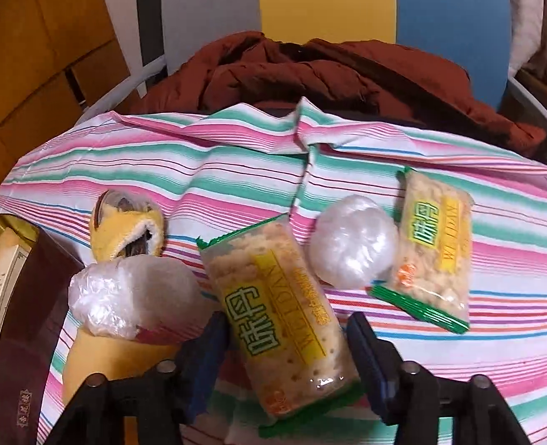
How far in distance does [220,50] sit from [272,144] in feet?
0.977

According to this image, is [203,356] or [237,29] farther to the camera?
[237,29]

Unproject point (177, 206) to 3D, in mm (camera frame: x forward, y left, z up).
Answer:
(192, 76, 14)

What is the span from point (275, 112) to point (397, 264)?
204 millimetres

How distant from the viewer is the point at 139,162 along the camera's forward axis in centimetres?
24.3

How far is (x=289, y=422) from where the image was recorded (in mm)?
85

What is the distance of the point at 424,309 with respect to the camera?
0.113m

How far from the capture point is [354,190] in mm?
174

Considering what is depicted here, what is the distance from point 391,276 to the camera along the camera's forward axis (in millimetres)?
120

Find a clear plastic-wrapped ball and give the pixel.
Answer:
(135,295)

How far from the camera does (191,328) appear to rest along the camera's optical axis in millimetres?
112

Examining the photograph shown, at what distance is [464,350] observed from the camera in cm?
10.1

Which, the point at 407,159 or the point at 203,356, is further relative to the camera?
the point at 407,159

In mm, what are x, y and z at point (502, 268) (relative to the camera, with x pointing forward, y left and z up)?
(125, -161, -28)

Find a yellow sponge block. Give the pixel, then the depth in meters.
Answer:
(101, 357), 0.085 meters

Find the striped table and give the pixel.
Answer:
(522, 290)

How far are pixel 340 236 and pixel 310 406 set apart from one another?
0.251 ft

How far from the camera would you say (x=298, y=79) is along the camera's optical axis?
0.314 m

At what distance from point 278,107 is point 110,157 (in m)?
0.234

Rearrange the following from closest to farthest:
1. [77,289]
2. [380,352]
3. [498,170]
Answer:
[380,352] → [77,289] → [498,170]
